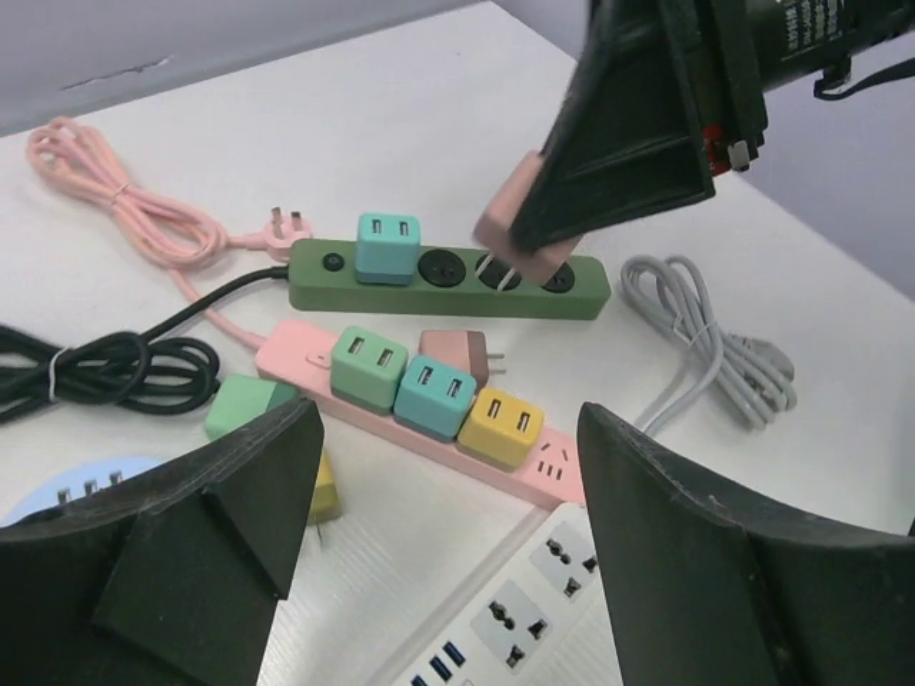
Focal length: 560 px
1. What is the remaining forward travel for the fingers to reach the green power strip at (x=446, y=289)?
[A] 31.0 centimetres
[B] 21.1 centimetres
B
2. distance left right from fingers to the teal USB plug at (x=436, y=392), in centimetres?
left 1.1 centimetres
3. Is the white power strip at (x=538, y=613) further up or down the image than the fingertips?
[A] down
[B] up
A
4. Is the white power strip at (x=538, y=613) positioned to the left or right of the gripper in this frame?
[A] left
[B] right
B
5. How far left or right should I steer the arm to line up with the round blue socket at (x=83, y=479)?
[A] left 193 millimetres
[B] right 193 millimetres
A
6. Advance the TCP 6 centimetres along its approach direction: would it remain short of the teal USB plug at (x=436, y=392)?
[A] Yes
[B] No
A
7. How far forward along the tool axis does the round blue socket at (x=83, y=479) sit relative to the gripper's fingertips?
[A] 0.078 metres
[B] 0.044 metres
B
